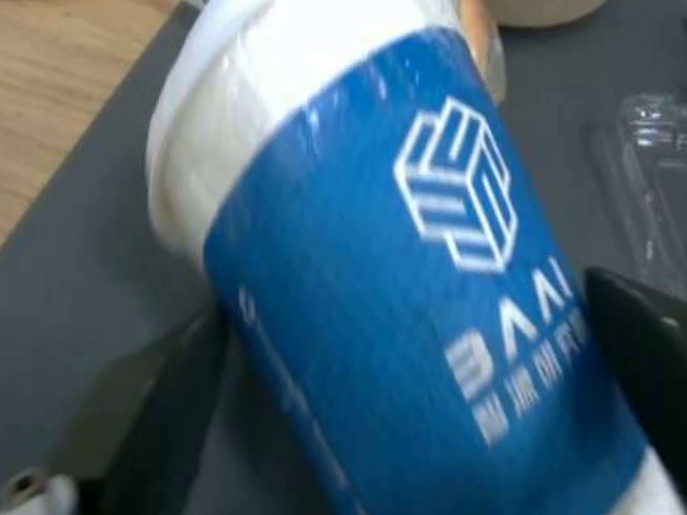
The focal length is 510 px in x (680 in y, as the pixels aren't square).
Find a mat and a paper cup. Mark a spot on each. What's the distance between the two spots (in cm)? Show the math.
Mat: pixel (13, 349), depth ≈ 13.8 cm
Paper cup: pixel (414, 305), depth ≈ 10.0 cm
Offset across the image ≈ 10.6 cm
Depth offset = 13.8 - 10.0 = 3.8 cm
Total distance = sqrt(offset across the image^2 + depth offset^2) = sqrt(10.6^2 + 3.8^2) = 11.3 cm
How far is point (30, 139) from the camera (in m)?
0.17
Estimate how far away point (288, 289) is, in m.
0.11
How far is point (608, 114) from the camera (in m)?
0.25
